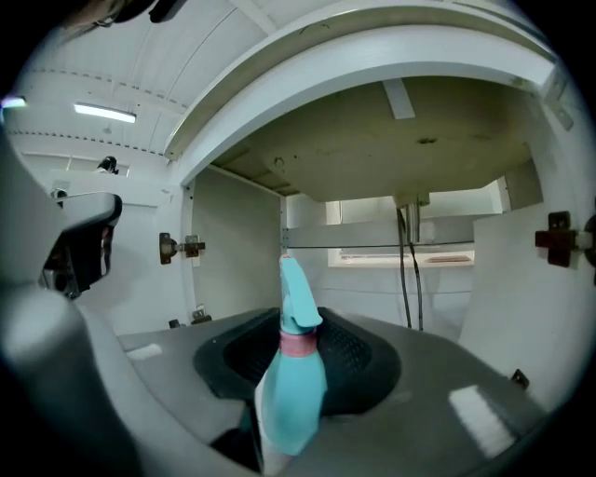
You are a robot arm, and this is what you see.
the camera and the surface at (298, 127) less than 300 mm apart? Yes.
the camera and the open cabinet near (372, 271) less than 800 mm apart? Yes.
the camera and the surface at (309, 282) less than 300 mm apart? No.
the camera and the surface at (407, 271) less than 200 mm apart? No.
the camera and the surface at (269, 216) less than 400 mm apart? No.
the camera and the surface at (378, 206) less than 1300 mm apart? Yes.
